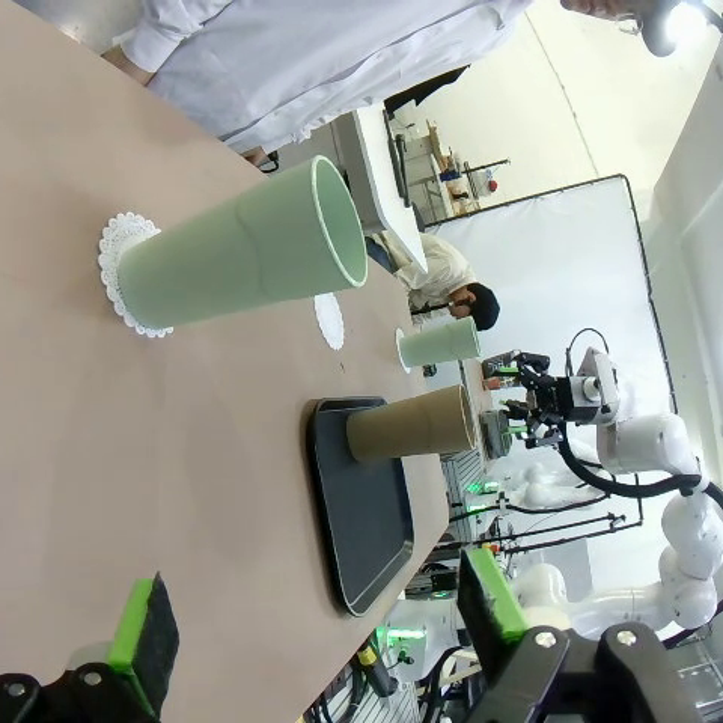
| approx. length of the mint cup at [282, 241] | 17.2 cm. |
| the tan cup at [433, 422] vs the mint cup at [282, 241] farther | The tan cup. |
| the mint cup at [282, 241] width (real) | 6.9 cm. |
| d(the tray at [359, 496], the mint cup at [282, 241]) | 46.3 cm. |
